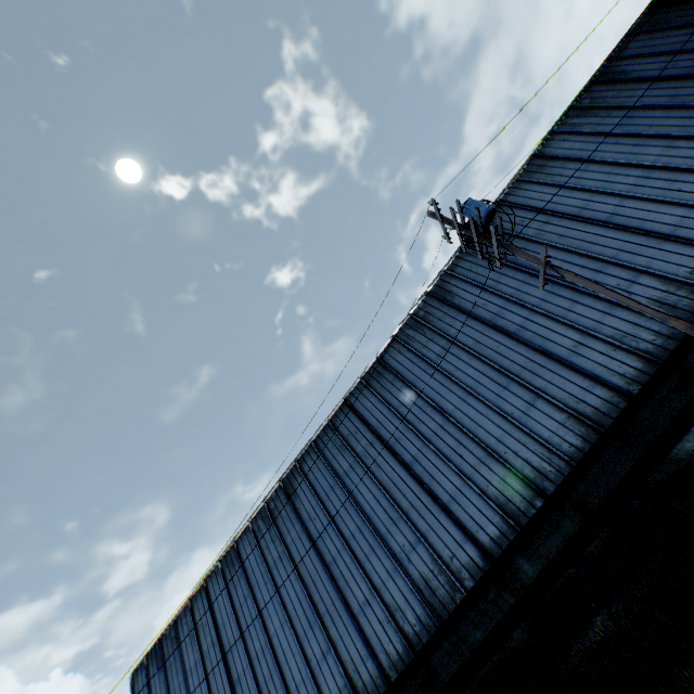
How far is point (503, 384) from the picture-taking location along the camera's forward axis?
14086 mm

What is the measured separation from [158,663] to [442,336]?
23.5 m

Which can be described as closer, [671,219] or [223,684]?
[671,219]

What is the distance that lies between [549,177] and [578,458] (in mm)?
12998

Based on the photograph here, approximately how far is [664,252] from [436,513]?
42.1 feet

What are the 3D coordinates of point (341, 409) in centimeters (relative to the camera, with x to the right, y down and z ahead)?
(-32, 334, 1858)

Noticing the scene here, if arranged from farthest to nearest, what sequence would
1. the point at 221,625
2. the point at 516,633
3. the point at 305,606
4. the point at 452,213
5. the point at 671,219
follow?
the point at 221,625 > the point at 305,606 > the point at 671,219 > the point at 516,633 > the point at 452,213

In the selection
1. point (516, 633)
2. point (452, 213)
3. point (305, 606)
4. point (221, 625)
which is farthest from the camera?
point (221, 625)

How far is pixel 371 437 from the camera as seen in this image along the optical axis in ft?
55.1

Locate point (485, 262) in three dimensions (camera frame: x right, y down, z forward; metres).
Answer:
(6.72, -4.08, 16.86)

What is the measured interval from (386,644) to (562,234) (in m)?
17.9

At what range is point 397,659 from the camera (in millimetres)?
12492

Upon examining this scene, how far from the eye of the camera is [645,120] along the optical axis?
14906 mm

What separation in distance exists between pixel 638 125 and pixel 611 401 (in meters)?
12.5

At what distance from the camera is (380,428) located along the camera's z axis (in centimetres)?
1669

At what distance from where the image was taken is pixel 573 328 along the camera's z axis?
13.4 meters

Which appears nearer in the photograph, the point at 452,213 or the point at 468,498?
the point at 452,213

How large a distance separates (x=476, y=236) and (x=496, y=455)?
26.7 ft

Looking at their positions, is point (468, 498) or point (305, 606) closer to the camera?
point (468, 498)

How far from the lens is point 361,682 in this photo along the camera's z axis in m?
12.9

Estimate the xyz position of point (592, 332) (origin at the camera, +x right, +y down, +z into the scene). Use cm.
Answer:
(907, -54, 1282)

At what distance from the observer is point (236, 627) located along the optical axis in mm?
17062

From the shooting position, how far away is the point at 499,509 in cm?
1245
